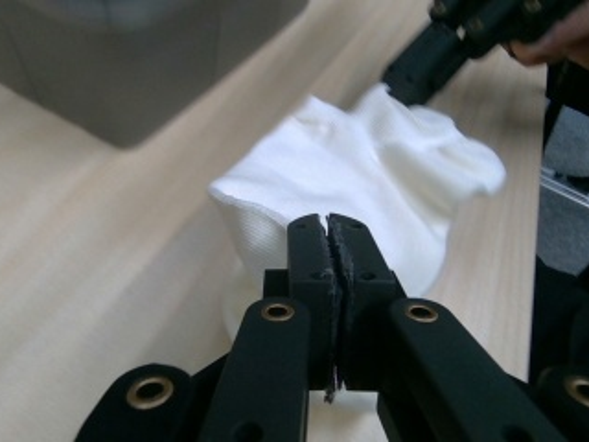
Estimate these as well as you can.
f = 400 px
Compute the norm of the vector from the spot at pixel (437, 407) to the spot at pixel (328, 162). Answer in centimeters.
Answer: about 12.0 cm
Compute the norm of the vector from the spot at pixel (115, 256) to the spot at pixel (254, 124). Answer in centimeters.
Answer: about 11.0 cm
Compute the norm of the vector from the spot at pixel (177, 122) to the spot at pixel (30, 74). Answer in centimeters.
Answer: about 7.1 cm
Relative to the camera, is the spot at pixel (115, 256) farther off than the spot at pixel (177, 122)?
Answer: no
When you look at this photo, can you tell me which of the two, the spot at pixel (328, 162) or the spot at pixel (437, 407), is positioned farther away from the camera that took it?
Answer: the spot at pixel (328, 162)
